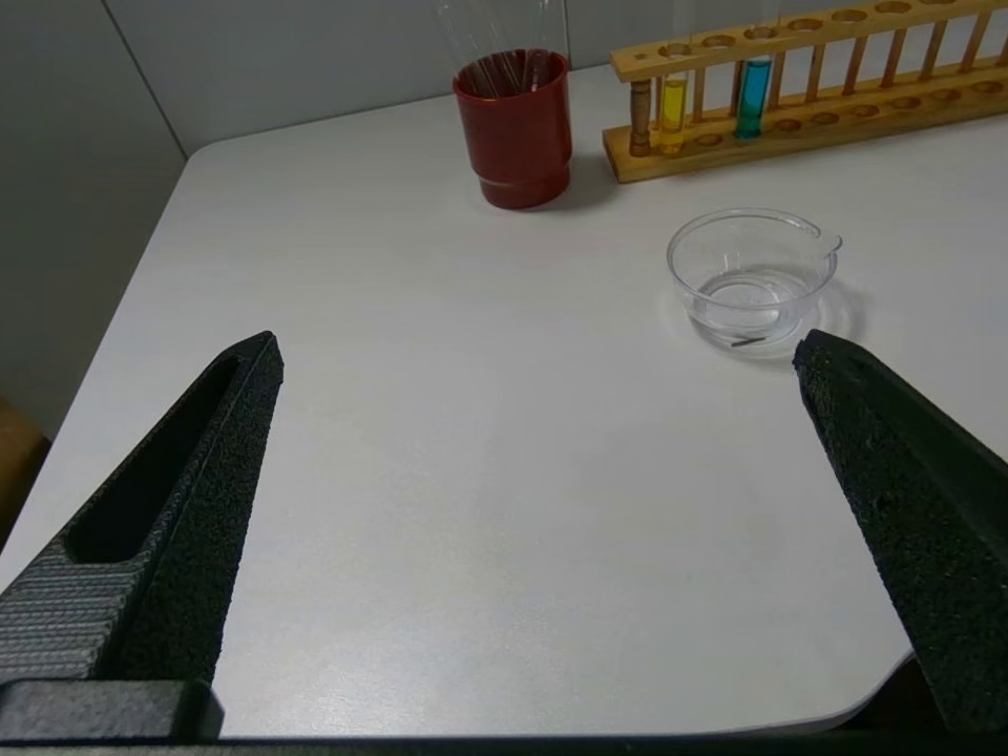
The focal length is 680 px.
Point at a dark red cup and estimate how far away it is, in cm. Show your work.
Position in the image: (518, 127)
Edges: (509, 53), (517, 208)
Size in the image = sqrt((517 - 509)**2 + (208 - 53)**2) = 155 px
Actual size ~ 11.4 cm
Depth = focal length * actual size / size in the image = 680 * 11.4 / 155 = 50.0 cm
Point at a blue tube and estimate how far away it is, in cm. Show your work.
Position in the image: (755, 66)
Edges: (748, 138), (758, 58)
Size in the image = sqrt((758 - 748)**2 + (138 - 58)**2) = 81 px
Actual size ~ 5.5 cm
Depth = focal length * actual size / size in the image = 680 * 5.5 / 81 = 46.2 cm
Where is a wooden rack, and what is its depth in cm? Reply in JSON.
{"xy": [862, 108], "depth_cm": 49.8}
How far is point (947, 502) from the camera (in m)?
0.08
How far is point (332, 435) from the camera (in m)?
0.39
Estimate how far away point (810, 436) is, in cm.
32.9
